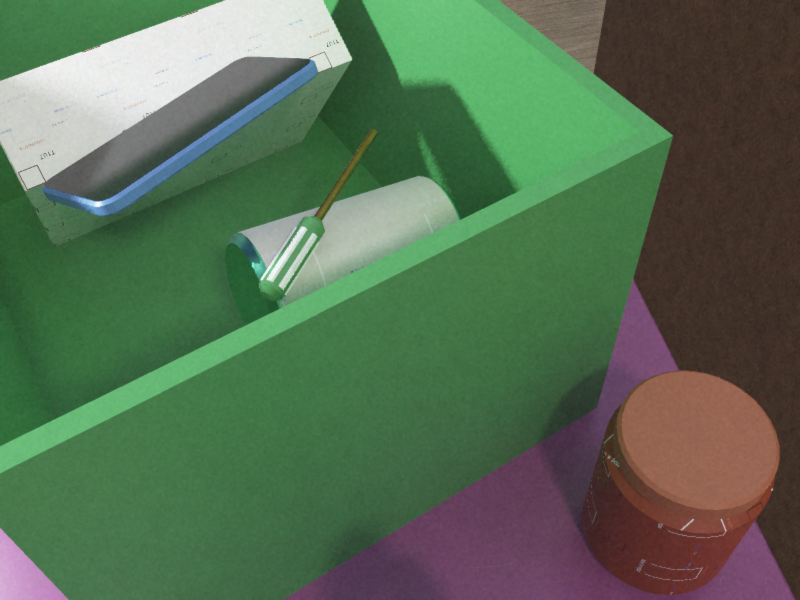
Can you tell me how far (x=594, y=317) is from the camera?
1.458 feet

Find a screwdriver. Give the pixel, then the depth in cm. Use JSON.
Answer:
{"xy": [306, 236], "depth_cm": 42.3}

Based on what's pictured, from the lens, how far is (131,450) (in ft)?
1.000

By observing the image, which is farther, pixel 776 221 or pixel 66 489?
pixel 776 221

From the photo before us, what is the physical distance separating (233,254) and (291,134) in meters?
0.229

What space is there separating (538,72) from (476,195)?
126 mm

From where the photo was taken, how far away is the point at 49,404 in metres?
0.548

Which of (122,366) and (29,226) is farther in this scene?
(29,226)

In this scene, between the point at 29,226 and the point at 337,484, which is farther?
the point at 29,226

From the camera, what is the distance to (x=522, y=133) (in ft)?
1.476

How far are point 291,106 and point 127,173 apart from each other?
0.182 meters

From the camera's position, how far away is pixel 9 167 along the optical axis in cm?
64.6

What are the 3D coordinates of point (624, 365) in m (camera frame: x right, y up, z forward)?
(0.145, -0.042, 0.556)

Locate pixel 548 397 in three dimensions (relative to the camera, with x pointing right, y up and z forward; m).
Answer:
(0.083, -0.055, 0.483)

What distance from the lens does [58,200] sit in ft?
1.401

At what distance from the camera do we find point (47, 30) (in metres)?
0.592

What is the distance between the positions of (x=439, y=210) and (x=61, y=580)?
0.258 metres

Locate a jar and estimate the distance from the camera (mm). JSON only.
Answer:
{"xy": [679, 481], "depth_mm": 389}

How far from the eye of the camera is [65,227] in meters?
0.592
